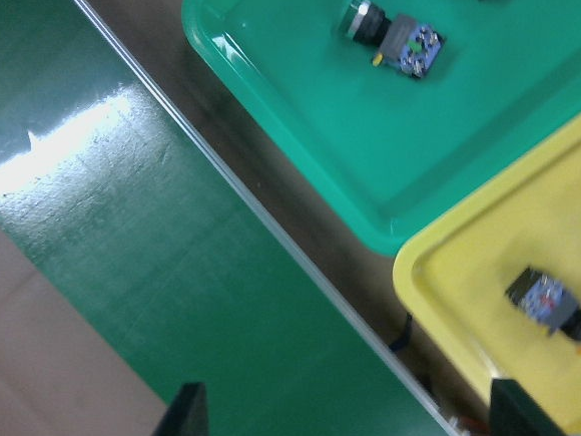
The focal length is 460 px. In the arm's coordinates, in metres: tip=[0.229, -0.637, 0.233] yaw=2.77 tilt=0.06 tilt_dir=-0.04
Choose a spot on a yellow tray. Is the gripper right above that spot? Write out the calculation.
Yellow tray: pixel (540, 216)
Going straight down, the gripper lands at: (341, 261)
Gap right in the image ≈ 0.160 m
Gap up in the image ≈ 0.036 m
Image right, in the arm's axes = (cos(yaw), sin(yaw)) = (cos(2.77), sin(2.77)) = (-0.932, 0.363)
Image up, in the arm's axes = (-sin(yaw), cos(yaw)) = (-0.363, -0.932)
Move = gap right × image right + gap up × image up = 0.160 × (-0.932, 0.363) + 0.036 × (-0.363, -0.932) = (-0.162, 0.025) m
Goal = tip + move = (0.229, -0.637) + (-0.162, 0.025) = (0.067, -0.612) m
Distance to move = √((-0.162)² + 0.025²) = 0.164 m
Lined up (within 0.02 m)? 0.164 ≥ 0.02, so no
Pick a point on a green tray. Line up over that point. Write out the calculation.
Green tray: pixel (391, 146)
Going straight down, the gripper lands at: (341, 261)
Gap right in the image ≈ 0.040 m
Gap up in the image ≈ 0.094 m
Image right, in the arm's axes = (cos(yaw), sin(yaw)) = (cos(2.77), sin(2.77)) = (-0.932, 0.363)
Image up, in the arm's axes = (-sin(yaw), cos(yaw)) = (-0.363, -0.932)
Move = gap right × image right + gap up × image up = 0.040 × (-0.932, 0.363) + 0.094 × (-0.363, -0.932) = (-0.071, -0.073) m
Goal = tip + move = (0.229, -0.637) + (-0.071, -0.073) = (0.158, -0.710) m
Distance to move = √((-0.071)² + (-0.073)²) = 0.102 m
Lined up already (within 0.02 m)? 0.102 ≥ 0.02, so no
